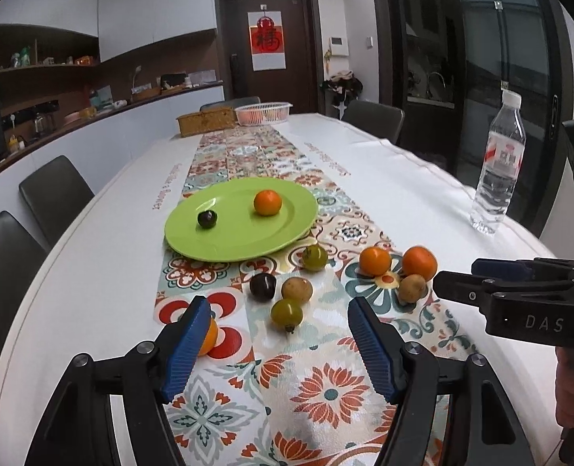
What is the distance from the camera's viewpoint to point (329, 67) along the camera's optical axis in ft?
6.468

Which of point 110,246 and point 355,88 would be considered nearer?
point 110,246

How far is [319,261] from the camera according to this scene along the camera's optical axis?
0.810ft

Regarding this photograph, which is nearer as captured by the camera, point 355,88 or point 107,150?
point 107,150

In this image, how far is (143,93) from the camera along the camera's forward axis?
1.561m

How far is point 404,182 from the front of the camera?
437 mm

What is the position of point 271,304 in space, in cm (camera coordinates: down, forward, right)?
(6.8, 22.6, -1.4)

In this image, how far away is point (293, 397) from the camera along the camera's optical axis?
150 millimetres

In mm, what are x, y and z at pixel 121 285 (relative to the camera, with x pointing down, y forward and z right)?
(65, 251, -208)

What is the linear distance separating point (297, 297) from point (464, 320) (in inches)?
6.75

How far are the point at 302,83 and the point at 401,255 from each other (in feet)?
8.092

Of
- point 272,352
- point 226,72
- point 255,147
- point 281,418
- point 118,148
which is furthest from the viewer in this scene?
point 226,72

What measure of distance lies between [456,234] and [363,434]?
0.297 metres

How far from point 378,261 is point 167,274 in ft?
0.780

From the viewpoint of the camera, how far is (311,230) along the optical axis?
32.1cm

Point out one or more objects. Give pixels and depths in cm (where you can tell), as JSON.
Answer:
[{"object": "green plate", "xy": [239, 236], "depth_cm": 31.1}, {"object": "white basket", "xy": [263, 111], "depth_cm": 94.9}, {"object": "small orange", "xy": [210, 336]}, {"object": "brown fruit", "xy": [297, 289], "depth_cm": 21.0}, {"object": "dark plum", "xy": [207, 219], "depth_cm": 32.0}, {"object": "wicker box", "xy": [207, 120], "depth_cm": 94.5}]

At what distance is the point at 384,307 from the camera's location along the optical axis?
21.1cm

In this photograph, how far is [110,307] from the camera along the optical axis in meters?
0.221
